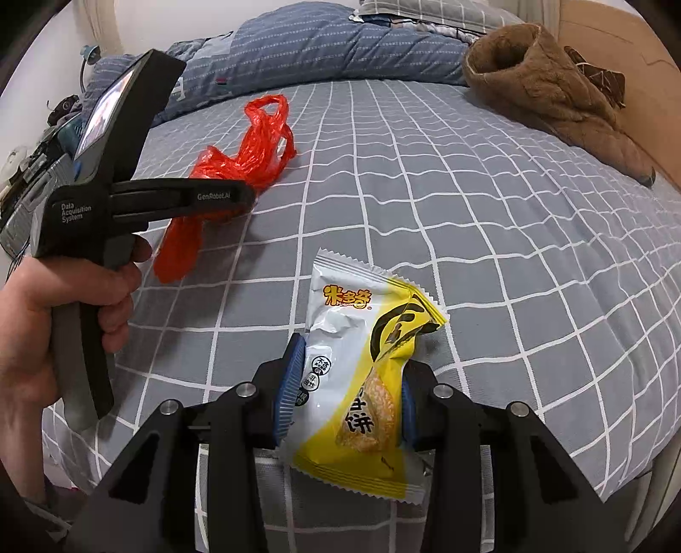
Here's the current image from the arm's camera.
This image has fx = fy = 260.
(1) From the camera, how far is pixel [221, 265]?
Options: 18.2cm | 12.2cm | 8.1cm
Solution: 18.2cm
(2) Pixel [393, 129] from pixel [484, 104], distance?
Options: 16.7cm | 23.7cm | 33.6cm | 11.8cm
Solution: 33.6cm
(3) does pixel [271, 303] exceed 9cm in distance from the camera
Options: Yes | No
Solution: Yes
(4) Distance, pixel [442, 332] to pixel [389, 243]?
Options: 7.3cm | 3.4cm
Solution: 7.3cm
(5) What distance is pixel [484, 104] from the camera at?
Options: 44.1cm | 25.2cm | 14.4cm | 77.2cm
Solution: 44.1cm
